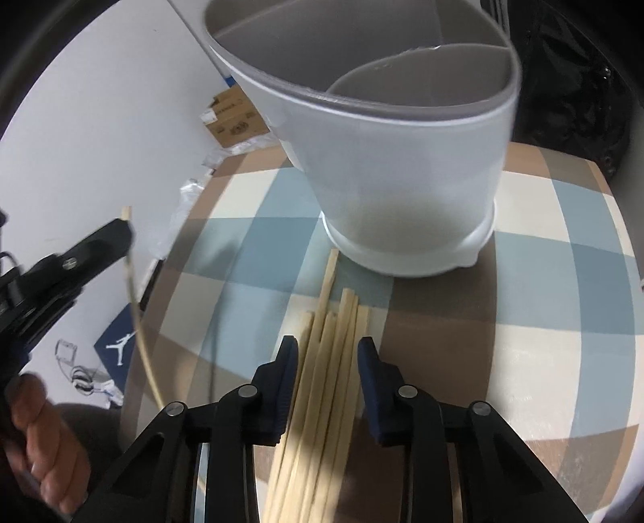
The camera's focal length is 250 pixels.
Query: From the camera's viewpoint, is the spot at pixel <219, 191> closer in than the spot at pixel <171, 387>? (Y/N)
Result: N
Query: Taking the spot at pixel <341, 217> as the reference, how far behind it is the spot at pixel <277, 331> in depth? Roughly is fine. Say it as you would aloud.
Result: thirty-eight millimetres
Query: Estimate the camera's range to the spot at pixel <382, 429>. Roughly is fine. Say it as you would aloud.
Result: sixty-six millimetres
